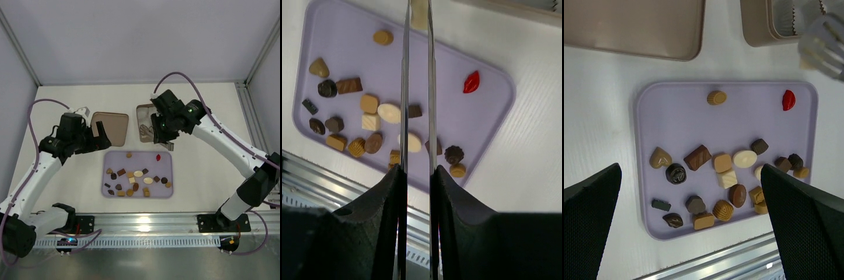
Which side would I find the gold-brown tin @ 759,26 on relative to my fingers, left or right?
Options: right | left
right
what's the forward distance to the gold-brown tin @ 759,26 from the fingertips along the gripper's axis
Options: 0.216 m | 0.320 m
0.216 m
